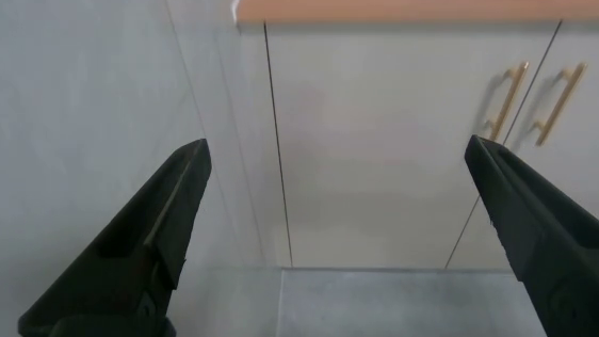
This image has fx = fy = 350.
Please give distance of the spot at (x=226, y=164) from the spot at (x=227, y=192). In millimetres, please. Digits only. -> 35
Please give distance of the spot at (x=239, y=156) from the spot at (x=373, y=85). In millimetres, please. Digits only. -> 218
Please give distance of the spot at (x=457, y=238) from the spot at (x=393, y=36). In millimetres, please. Digits only. -> 548
Which is further into the scene, the spot at (x=457, y=238) or the spot at (x=393, y=36)? -> spot at (x=457, y=238)
In terms of distance from the camera, does the spot at (x=239, y=156) exceed the spot at (x=226, y=164)? -> yes
For this image, determine the depth of the spot at (x=373, y=85). In millimetres, please. Digits only. -> 503
What's the distance to the spot at (x=227, y=192) from the camera position (millimetres)? Digits only. -> 422
